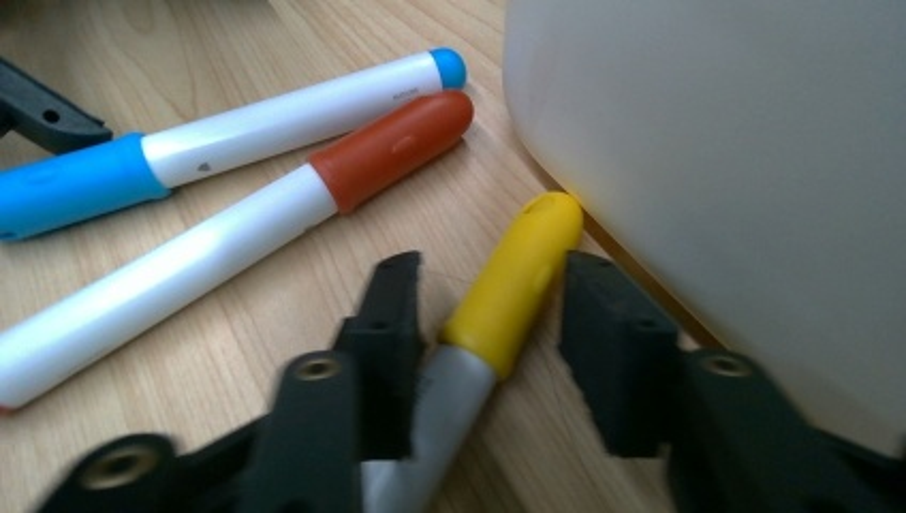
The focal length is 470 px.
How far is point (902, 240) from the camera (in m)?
0.06
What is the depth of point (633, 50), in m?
0.07
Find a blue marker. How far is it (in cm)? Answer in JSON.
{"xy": [84, 184], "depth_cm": 11.3}
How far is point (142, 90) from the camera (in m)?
0.15
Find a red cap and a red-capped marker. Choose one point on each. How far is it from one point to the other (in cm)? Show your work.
Red cap: pixel (379, 154), depth ≈ 12.0 cm
Red-capped marker: pixel (58, 340), depth ≈ 9.7 cm
Gap in the image plane ≈ 7.8 cm
Depth gap = 12.0 - 9.7 = 2.3 cm
Straight-line distance = √(gap in the image plane² + depth gap²) = √(7.8² + 2.3²) = 8.1 cm
